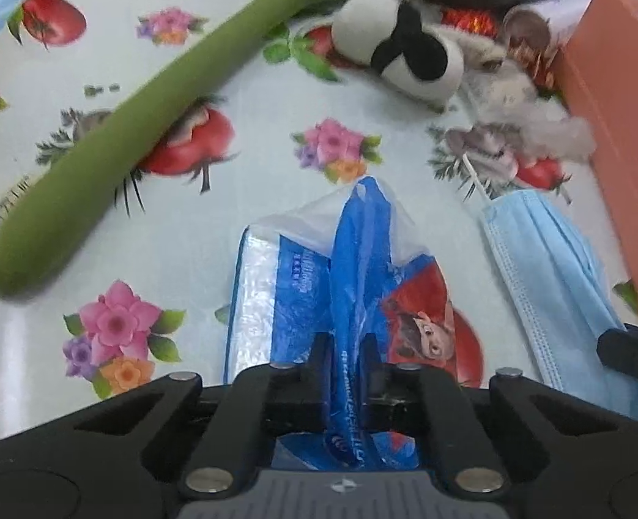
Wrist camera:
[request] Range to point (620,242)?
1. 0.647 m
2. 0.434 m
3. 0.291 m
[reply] 3
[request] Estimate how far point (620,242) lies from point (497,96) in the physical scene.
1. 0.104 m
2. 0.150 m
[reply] 2
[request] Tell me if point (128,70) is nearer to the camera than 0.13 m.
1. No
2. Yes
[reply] 1
